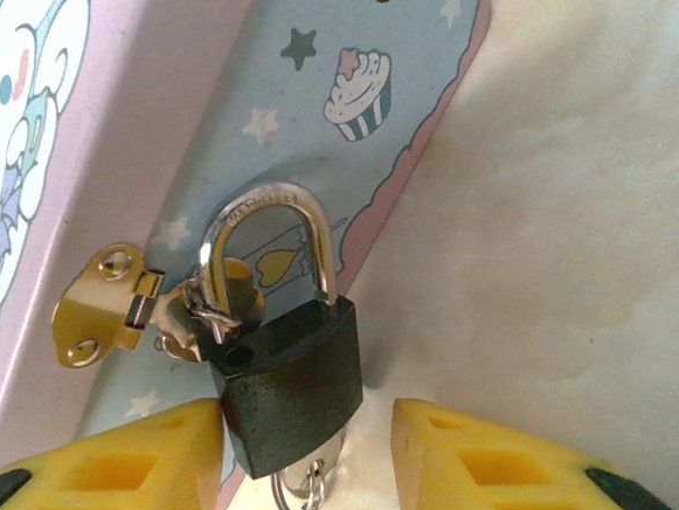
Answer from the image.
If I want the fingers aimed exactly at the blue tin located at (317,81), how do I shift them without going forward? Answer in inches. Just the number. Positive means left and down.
-0.1, -2.5
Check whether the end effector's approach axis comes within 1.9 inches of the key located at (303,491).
Yes.
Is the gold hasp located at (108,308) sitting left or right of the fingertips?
left
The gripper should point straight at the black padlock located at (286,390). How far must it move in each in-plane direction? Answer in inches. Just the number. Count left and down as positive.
0.2, -0.5
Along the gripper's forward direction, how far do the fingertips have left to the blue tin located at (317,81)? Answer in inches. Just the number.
0.6
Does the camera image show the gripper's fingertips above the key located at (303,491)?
Yes.
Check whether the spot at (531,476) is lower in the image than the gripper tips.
Yes.
